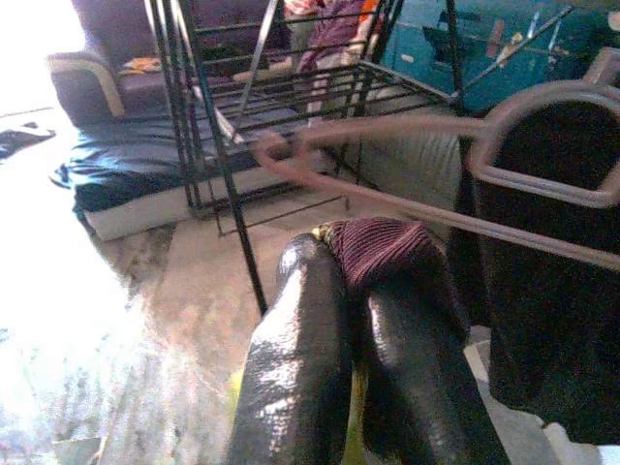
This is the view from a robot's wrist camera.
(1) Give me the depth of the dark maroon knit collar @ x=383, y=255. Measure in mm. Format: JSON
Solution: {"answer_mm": 69}
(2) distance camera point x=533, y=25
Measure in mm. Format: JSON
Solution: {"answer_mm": 793}
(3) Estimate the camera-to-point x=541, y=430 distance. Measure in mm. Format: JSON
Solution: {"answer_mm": 769}
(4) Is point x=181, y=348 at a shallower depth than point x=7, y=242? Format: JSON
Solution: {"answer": true}
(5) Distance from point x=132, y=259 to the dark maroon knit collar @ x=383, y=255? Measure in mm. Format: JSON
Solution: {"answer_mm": 1214}
